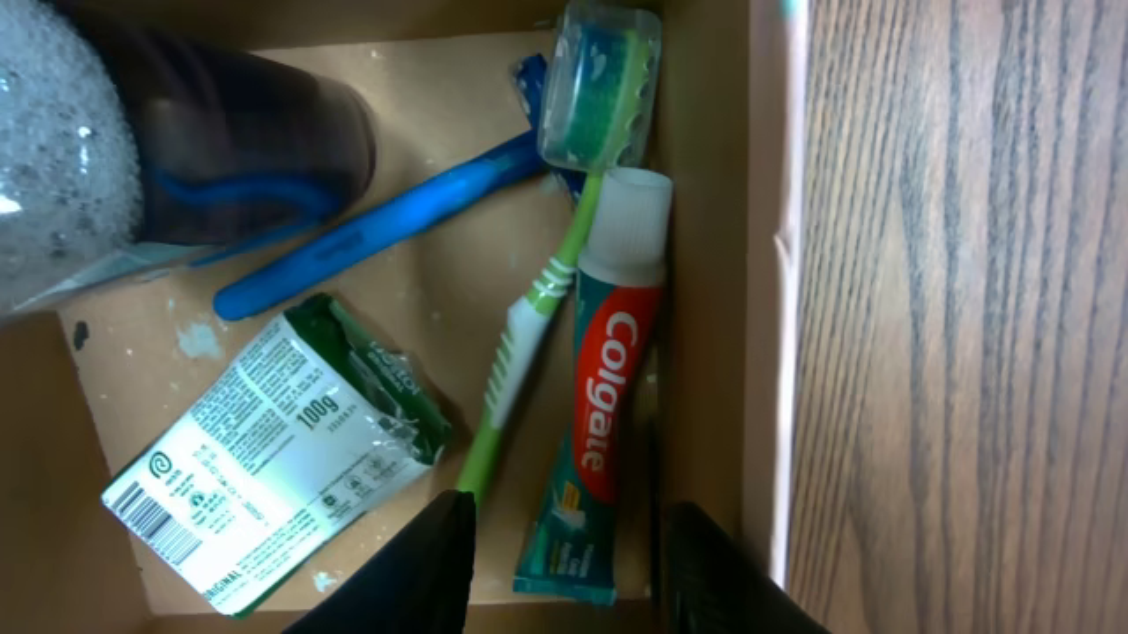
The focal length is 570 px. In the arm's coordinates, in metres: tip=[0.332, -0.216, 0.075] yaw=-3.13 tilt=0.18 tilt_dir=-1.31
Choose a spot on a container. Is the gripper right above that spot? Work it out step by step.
Container: at (432, 291)
Spot straight below the gripper: (571, 396)
Error right in the picture ≈ -0.043 m
Error up in the picture ≈ 0.018 m
Picture right, in the arm's axes = (cos(yaw), sin(yaw)) = (cos(-3.13), sin(-3.13)) = (-1.000, -0.012)
Picture up, in the arm's axes = (-sin(yaw), cos(yaw)) = (0.012, -1.000)
Move = error right · picture right + error up · picture up = -0.043 · (-1.000, -0.012) + 0.018 · (0.012, -1.000) = (0.043, -0.017) m
Goal = tip + move = (0.332, -0.216) + (0.043, -0.017) = (0.375, -0.233) m
Length of the move = √(0.043² + (-0.017)²) = 0.046 m
Lined up (within 0.02 m)? 0.046 ≥ 0.02, so no
